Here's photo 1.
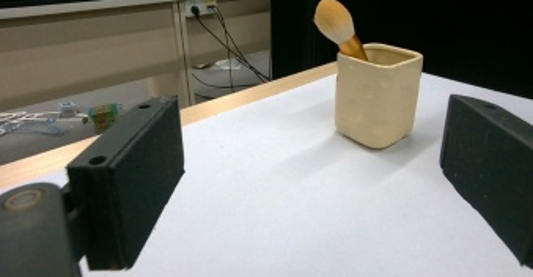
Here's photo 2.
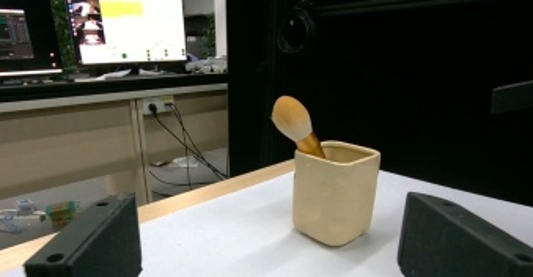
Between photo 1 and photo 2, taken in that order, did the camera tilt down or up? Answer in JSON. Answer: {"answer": "up"}
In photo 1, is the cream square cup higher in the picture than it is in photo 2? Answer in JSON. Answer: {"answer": "yes"}
